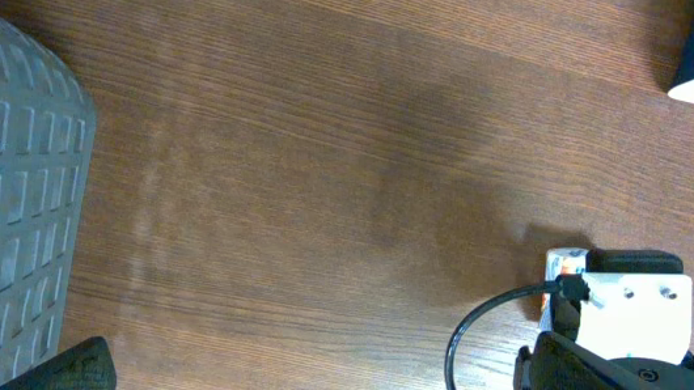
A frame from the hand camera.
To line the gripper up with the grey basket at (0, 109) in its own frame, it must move 0.026 m up.
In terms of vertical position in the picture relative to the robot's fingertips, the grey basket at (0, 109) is further up.
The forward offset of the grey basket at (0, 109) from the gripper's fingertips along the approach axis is 0.131 m.
